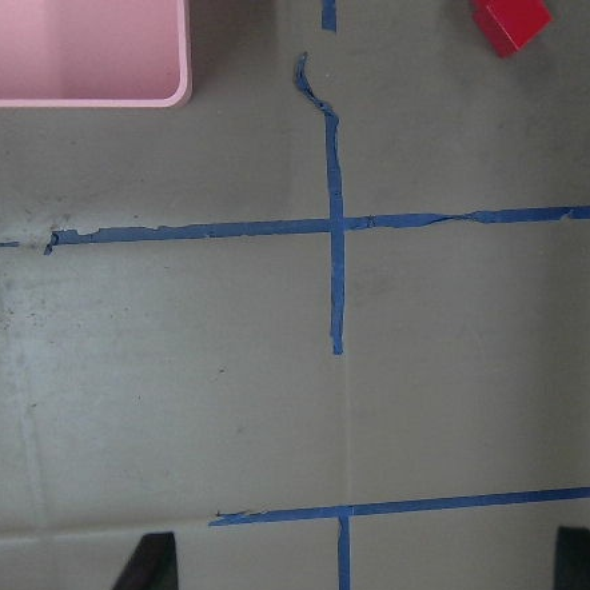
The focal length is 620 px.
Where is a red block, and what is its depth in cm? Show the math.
Position in the image: (510, 23)
Opposite edges: (481, 28), (542, 28)
Size in pixels = 542 - 481 = 61 px
Physical size ~ 4.1 cm
Distance from the camera = focal length * physical size / size in pixels = 620 * 4.1 / 61 = 41.7 cm
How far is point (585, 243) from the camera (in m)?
0.48
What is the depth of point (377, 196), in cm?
46.5
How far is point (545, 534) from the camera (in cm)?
54.4
